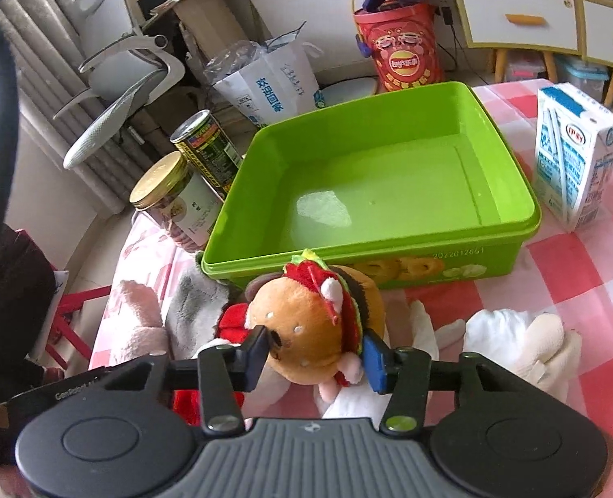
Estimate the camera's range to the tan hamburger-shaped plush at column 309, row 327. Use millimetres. about 128 mm
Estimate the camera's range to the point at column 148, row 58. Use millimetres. about 835 mm
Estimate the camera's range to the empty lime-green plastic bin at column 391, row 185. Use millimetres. about 294 mm
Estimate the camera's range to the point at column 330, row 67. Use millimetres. about 1162 mm
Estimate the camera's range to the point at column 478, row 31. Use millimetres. about 601 mm
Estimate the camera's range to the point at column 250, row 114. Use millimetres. about 1061 mm
